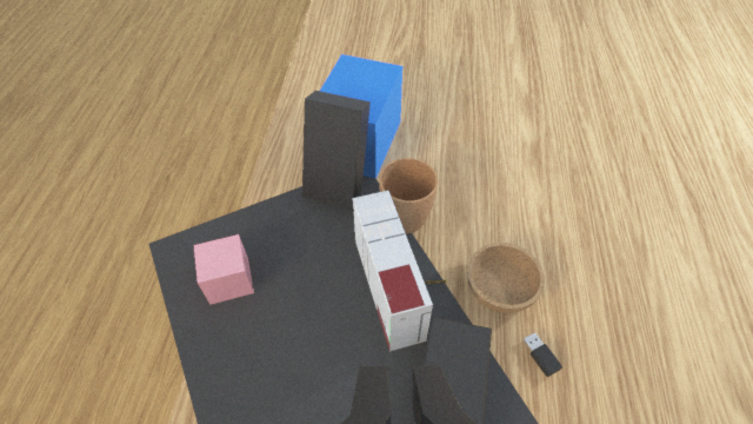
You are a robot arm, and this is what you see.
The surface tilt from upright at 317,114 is 21 deg.
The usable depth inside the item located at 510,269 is 17 mm.
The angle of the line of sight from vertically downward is 37 deg.
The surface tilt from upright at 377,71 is 90 deg.
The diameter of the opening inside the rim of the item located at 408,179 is 50 mm.
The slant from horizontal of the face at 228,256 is 0 deg.
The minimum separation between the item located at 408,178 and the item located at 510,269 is 56 mm.
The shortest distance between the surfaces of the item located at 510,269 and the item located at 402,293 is 50 mm.
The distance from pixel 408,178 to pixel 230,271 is 189 mm.
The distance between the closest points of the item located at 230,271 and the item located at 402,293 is 102 mm.
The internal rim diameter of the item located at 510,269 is 59 mm.
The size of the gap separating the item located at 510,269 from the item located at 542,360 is 20 mm.
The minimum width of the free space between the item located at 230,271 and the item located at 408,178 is 133 mm.
